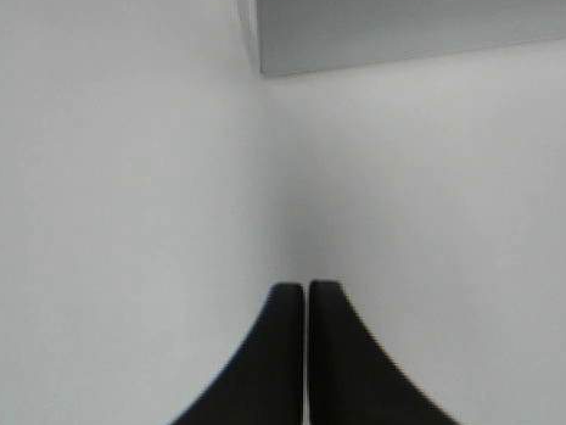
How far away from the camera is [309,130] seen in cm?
42.8

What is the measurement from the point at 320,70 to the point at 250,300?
17.2 cm

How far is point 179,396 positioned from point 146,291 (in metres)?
0.072

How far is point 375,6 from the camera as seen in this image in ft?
1.063

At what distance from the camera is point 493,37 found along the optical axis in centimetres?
40.4

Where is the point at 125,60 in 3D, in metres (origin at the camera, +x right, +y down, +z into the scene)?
(-0.113, -0.109, 0.431)

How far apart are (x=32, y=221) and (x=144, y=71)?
0.422 feet

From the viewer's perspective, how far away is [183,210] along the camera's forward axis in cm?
42.2

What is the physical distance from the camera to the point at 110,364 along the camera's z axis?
41.3 centimetres

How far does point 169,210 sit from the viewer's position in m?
0.422

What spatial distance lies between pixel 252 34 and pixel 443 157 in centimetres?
16.1

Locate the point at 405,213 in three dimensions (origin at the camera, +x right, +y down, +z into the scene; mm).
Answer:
(87, 1, 423)

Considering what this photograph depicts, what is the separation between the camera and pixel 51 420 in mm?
409

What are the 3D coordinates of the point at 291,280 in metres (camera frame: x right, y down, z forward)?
(0.006, 0.047, 0.418)

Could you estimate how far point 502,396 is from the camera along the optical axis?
1.357 feet

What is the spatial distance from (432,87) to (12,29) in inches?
12.00

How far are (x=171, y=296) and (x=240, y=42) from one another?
187 mm

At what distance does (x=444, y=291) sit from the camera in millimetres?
419
